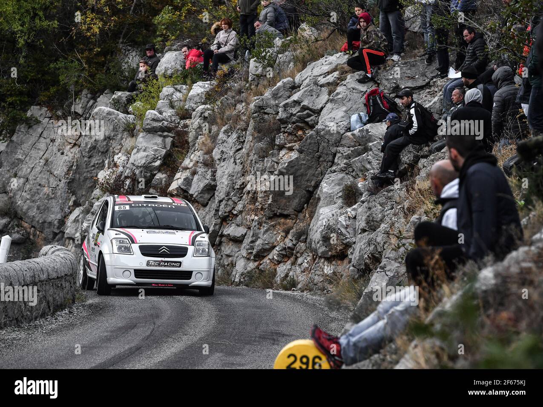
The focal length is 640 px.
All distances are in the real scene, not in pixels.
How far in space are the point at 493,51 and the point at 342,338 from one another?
904 cm

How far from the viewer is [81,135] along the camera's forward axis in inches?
1239

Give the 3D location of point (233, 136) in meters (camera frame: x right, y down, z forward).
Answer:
(-1.33, -2.35, 22.28)

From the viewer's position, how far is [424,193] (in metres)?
11.6

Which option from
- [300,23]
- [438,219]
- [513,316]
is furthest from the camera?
[300,23]

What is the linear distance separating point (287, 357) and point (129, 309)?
216 inches

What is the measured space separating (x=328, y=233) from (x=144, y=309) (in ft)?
19.7

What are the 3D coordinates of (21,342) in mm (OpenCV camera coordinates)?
(-2875, 1591, 7341)

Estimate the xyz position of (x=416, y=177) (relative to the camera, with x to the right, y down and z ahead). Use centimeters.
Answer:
(282, -51, 1244)

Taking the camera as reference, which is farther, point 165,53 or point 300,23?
point 165,53

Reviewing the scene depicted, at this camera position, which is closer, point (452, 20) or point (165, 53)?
point (452, 20)

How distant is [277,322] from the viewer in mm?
9039

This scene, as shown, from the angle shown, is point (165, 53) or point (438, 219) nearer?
point (438, 219)

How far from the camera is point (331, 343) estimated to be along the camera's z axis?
5.03 m

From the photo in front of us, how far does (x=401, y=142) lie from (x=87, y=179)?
67.6 feet

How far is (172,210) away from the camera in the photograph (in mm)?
13839

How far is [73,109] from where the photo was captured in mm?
32539

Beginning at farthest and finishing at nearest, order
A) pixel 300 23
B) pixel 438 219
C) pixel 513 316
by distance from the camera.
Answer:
1. pixel 300 23
2. pixel 438 219
3. pixel 513 316

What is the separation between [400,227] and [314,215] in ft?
16.8

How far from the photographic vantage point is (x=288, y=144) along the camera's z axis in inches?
741

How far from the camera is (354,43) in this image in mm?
18037

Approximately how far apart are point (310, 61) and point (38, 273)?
13.9 meters
